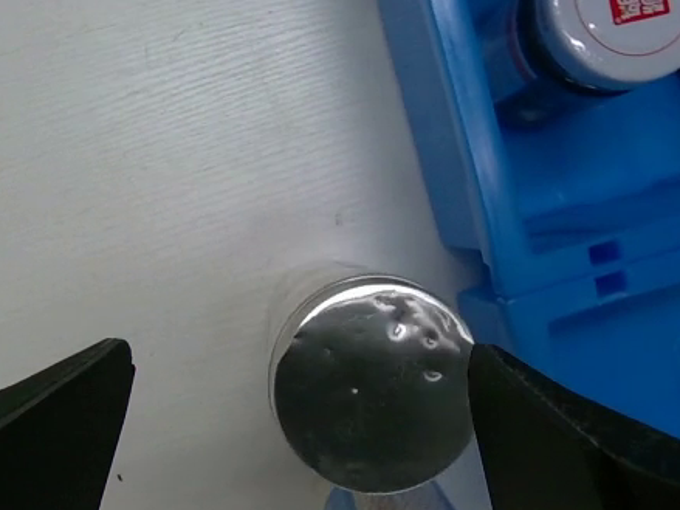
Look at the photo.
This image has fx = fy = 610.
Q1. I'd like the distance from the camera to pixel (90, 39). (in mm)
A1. 289 millimeters

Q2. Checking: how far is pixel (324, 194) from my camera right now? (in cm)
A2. 30.3 centimeters

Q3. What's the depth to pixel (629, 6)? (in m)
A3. 0.212 meters

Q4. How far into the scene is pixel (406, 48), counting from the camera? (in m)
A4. 0.272 meters

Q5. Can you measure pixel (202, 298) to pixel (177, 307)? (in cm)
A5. 1.3 centimeters

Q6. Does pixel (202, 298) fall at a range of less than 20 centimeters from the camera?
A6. nope

